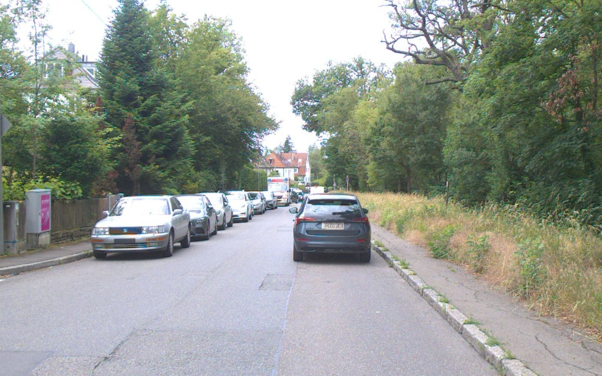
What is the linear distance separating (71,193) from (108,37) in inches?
485

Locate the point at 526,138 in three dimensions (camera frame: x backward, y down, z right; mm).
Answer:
(-26286, -1833, 8707)

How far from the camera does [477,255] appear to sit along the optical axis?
1299 centimetres

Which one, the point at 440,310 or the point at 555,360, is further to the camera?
the point at 440,310

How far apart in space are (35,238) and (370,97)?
62.0 metres

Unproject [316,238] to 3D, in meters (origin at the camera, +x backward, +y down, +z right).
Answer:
(-14.11, 0.98, 0.32)

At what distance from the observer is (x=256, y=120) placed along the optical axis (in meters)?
48.6

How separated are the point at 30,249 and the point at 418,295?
1030cm

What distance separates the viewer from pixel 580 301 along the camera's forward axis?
7.76 metres

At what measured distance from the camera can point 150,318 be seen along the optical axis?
8371 mm

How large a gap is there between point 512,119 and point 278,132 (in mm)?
32034

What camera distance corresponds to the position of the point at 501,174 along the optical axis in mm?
28098

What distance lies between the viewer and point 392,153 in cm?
4326

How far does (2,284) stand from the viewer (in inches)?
462

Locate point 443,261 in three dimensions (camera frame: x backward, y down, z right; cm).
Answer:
(-1431, 147, 298)

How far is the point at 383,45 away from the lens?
4031cm

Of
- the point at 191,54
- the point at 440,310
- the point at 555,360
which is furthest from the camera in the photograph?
the point at 191,54

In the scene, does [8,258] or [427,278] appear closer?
[427,278]

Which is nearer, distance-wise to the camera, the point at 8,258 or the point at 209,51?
the point at 8,258

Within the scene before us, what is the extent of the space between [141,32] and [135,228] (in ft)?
57.8

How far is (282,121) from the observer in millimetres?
53164

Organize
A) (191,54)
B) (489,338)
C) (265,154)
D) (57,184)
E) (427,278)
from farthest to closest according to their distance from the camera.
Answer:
(265,154)
(191,54)
(57,184)
(427,278)
(489,338)

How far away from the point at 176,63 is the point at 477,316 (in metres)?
38.8
